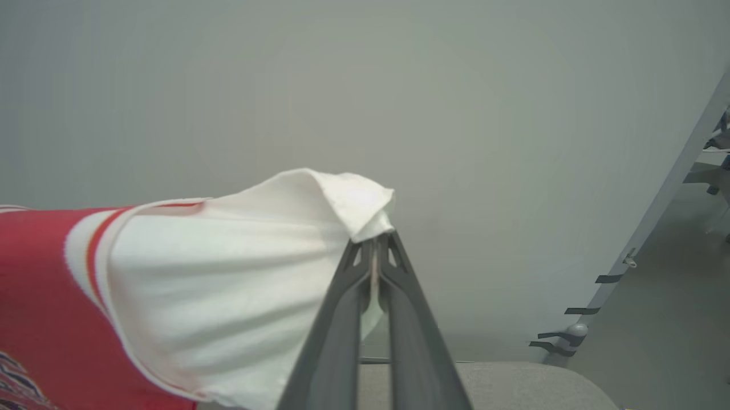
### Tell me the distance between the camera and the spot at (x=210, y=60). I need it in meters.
Close to 0.313 m.

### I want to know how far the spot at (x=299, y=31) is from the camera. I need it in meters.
Close to 0.298 m.

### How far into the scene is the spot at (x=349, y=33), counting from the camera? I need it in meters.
It's about 0.299 m away.

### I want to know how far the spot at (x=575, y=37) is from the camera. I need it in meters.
The camera is 0.291 m from the spot at (x=575, y=37).

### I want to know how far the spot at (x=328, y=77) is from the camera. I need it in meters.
It's roughly 0.326 m from the lens.

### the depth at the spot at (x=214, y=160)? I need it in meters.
About 0.390 m from the camera.

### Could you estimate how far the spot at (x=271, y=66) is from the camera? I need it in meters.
It's about 0.319 m away.

